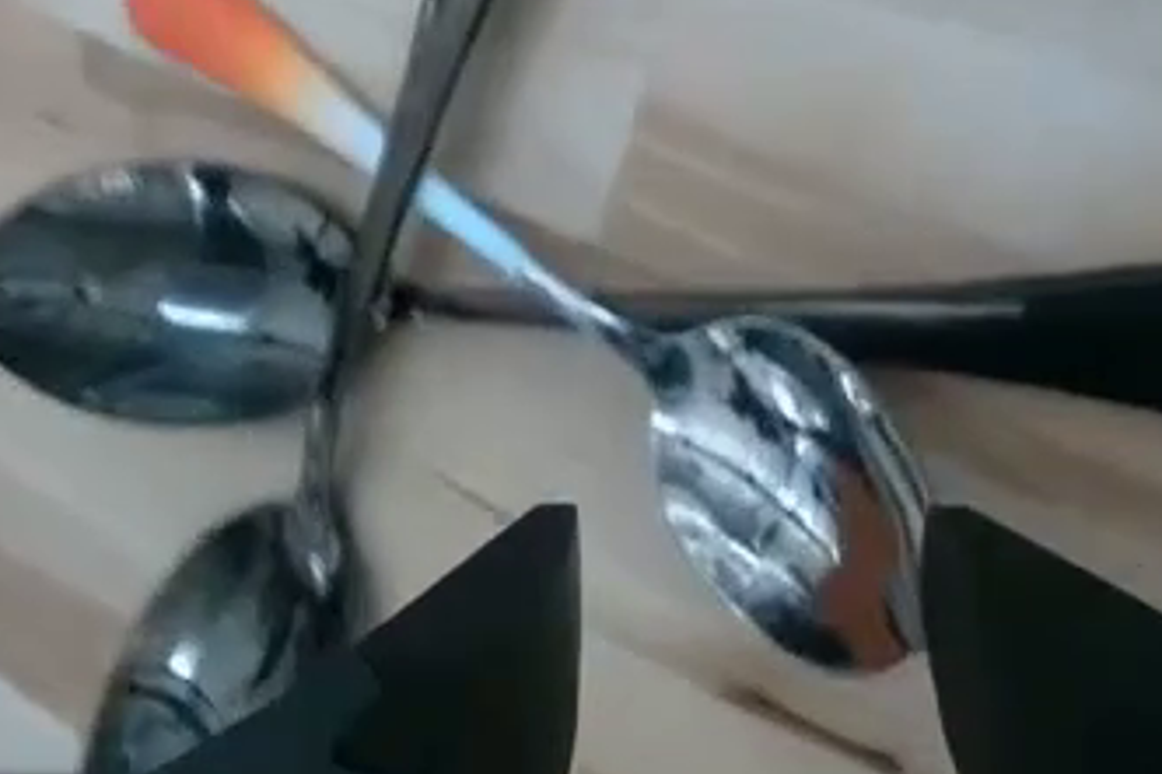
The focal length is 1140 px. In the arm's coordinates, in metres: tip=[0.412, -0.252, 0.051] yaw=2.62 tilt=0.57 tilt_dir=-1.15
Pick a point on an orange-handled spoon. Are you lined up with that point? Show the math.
Orange-handled spoon: at (792, 485)
Going straight down, the gripper lands at: (854, 506)
Error right in the image: about -0.007 m
Error up in the image: about 0.002 m
Image right, in the arm's axes = (cos(yaw), sin(yaw)) = (cos(2.62), sin(2.62)) = (-0.867, 0.498)
Image up, in the arm's axes = (-sin(yaw), cos(yaw)) = (-0.498, -0.867)
Move = error right * image right + error up * image up = -0.007 * (-0.867, 0.498) + 0.002 * (-0.498, -0.867) = (0.005, -0.005) m
Goal = tip + move = (0.412, -0.252) + (0.005, -0.005) = (0.417, -0.257) m
Distance to move = sqrt(0.005^2 + (-0.005)^2) = 0.007 m
Lined up (within 0.02 m)? 0.007 < 0.02, so yes
